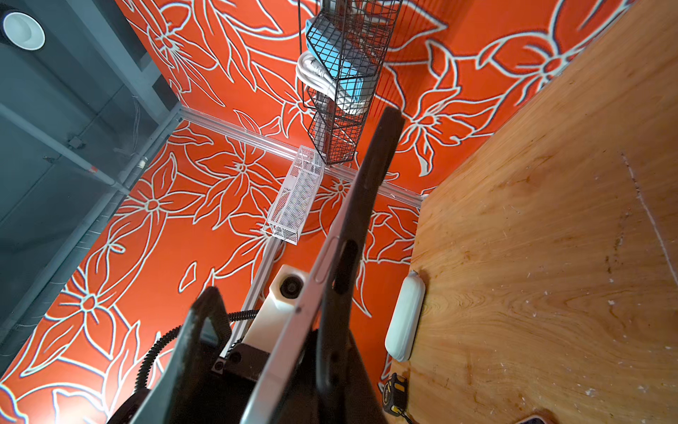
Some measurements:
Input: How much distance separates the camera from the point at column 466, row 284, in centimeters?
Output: 42.7
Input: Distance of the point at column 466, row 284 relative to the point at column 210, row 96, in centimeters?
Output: 87.1
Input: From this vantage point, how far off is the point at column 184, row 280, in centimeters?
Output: 71.1
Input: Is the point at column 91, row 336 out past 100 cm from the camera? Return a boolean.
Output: false
